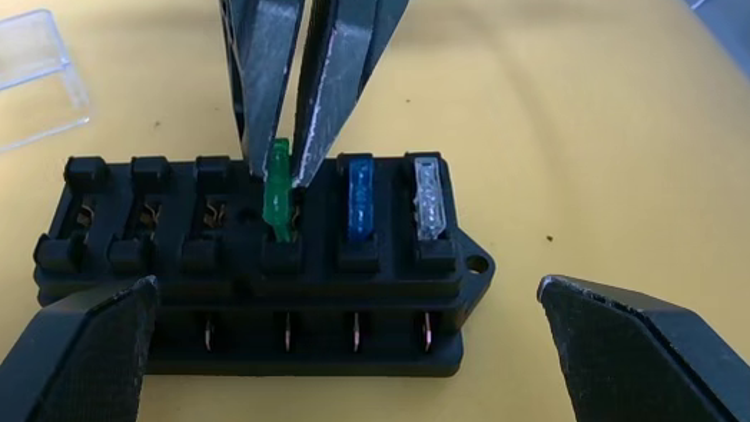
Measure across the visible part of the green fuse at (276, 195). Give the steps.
Real size ≈ 2.1 cm
Edge pixels: (276, 139), (276, 238)
Size in pixels = 238 - 139 = 99 px
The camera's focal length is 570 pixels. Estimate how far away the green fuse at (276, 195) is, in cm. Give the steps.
Depth = focal length * real size / size in pixels = 570 * 2.1 / 99 = 12.1 cm
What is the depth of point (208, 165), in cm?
13.4
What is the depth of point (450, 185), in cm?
12.6
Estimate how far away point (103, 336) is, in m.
0.076
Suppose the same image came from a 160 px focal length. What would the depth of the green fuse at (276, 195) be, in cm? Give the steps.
Depth = focal length * real size / size in pixels = 160 * 2.1 / 99 = 3.4 cm
